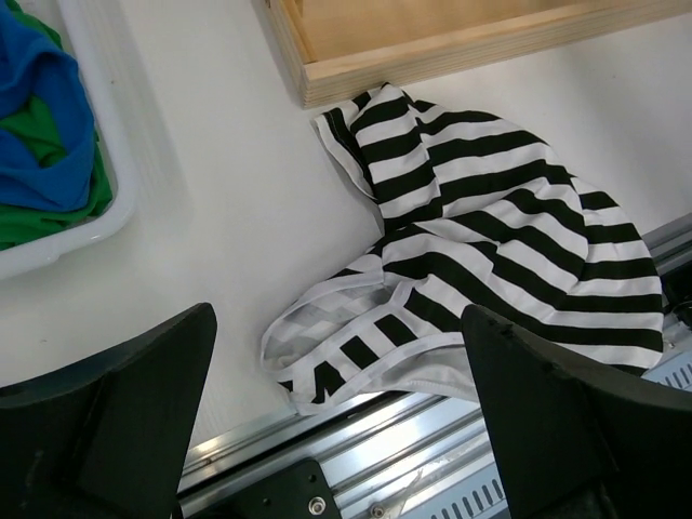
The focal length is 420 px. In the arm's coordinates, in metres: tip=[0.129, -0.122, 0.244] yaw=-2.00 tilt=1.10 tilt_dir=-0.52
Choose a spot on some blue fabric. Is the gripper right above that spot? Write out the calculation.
Blue fabric: at (35, 67)
Going straight down, the gripper lands at: (297, 343)
Gap right in the image ≈ -0.198 m
Gap up in the image ≈ 0.185 m
Image right, in the arm's axes = (cos(yaw), sin(yaw)) = (cos(-2.00), sin(-2.00)) = (-0.416, -0.909)
Image up, in the arm's axes = (-sin(yaw), cos(yaw)) = (0.909, -0.416)
Move = gap right × image right + gap up × image up = -0.198 × (-0.416, -0.909) + 0.185 × (0.909, -0.416) = (0.251, 0.103) m
New position = tip + move = (0.129, -0.122) + (0.251, 0.103) = (0.380, -0.019) m
Length of the move = √(0.251² + 0.103²) = 0.271 m
Lined up (within 0.02 m)? 0.271 ≥ 0.02, so no
